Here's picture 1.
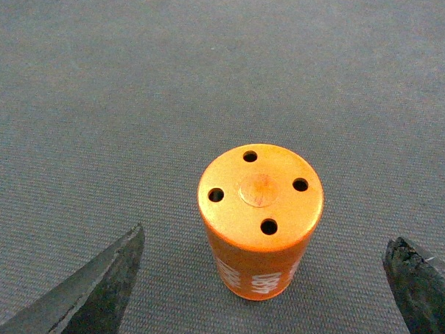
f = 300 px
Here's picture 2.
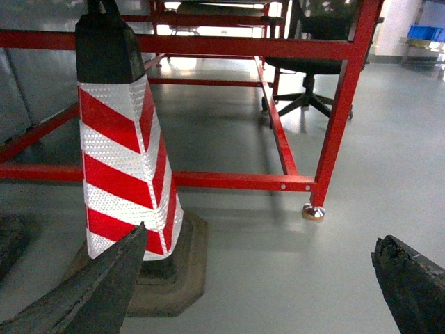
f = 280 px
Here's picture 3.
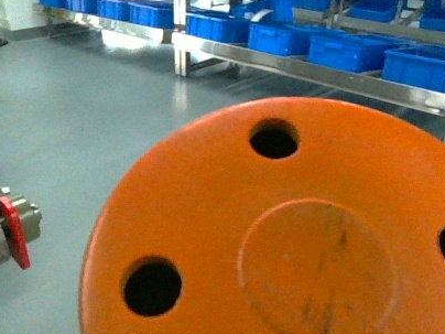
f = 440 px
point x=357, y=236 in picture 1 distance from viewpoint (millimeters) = 177
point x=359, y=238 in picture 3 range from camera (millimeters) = 72
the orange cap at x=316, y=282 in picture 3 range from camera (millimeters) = 67
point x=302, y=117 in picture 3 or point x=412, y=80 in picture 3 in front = point x=302, y=117 in picture 3
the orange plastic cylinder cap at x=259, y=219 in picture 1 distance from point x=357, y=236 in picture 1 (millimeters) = 108
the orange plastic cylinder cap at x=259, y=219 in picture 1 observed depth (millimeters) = 98
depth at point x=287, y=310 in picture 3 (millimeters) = 66
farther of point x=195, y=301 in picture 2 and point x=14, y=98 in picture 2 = point x=14, y=98 in picture 2
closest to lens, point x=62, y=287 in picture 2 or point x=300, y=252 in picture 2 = point x=62, y=287 in picture 2
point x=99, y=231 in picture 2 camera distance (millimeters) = 644
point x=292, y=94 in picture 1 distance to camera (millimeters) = 262
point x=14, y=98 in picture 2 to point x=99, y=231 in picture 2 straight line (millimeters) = 1058
